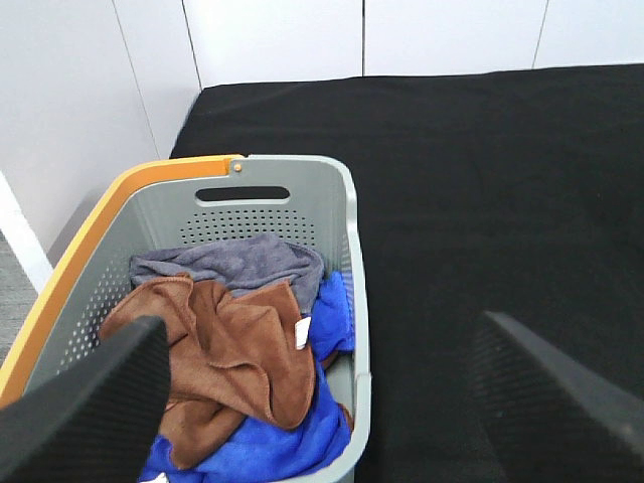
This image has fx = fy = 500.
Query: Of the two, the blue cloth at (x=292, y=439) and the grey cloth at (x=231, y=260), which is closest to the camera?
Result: the blue cloth
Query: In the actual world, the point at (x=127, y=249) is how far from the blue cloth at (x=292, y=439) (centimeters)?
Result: approximately 28.1 cm
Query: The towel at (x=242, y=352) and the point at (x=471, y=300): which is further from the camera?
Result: the point at (x=471, y=300)
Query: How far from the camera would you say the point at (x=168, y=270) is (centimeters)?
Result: approximately 58.4 cm
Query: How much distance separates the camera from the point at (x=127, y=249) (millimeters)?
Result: approximately 565 mm
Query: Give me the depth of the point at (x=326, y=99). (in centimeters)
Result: approximately 111.8 cm
